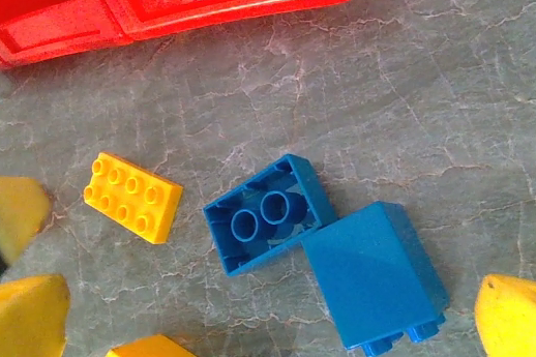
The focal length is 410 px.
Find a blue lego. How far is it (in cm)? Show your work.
Location: (275, 208)
Endpoints: (215, 244), (319, 182)
Span in the image = √((319 - 215)² + (244 - 182)²) = 121 px
Physical span ≈ 5.1 cm
Depth = focal length · physical span / span in the image = 410 · 5.1 / 121 = 17.3 cm
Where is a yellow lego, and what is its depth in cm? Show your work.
Location: (140, 200)
Endpoints: (120, 223), (143, 171)
Span in the image = √((143 - 120)² + (223 - 171)²) = 57 px
Physical span ≈ 3.0 cm
Depth = focal length · physical span / span in the image = 410 · 3.0 / 57 = 21.6 cm
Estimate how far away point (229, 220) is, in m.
0.18
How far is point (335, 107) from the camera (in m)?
0.18
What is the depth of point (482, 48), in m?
0.15
